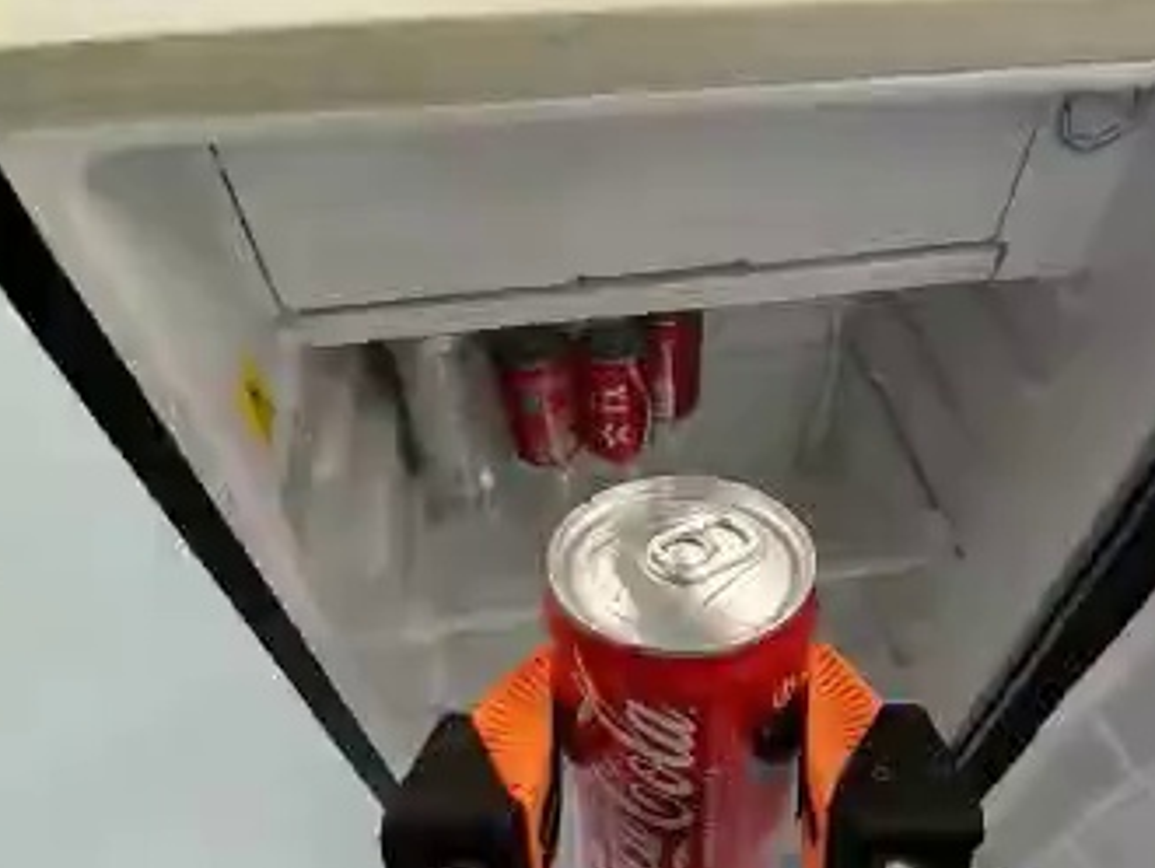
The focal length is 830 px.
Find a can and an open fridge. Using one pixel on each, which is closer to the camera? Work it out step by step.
Can: pixel (673, 792), depth ≈ 14.3 cm
Open fridge: pixel (649, 15), depth ≈ 21.6 cm
Compare the depths: 14.3 < 21.6
Closer to the camera: can
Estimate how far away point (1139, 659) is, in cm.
37.8
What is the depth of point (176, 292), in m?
0.289
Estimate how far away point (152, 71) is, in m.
0.206
